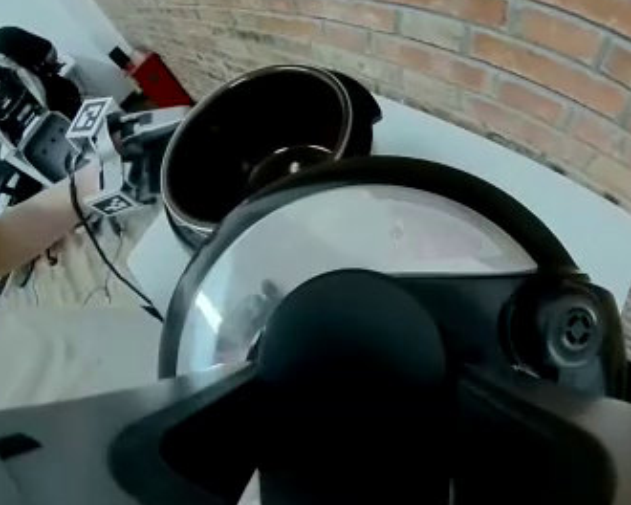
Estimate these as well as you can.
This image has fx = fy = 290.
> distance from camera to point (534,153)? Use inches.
roughly 15.5 inches
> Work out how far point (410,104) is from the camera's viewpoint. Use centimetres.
roughly 51.9 centimetres
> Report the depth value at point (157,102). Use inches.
roughly 68.3 inches
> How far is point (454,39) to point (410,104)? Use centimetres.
roughly 19.2 centimetres
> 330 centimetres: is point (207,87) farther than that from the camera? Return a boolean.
false
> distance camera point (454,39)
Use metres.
roughly 0.328 metres
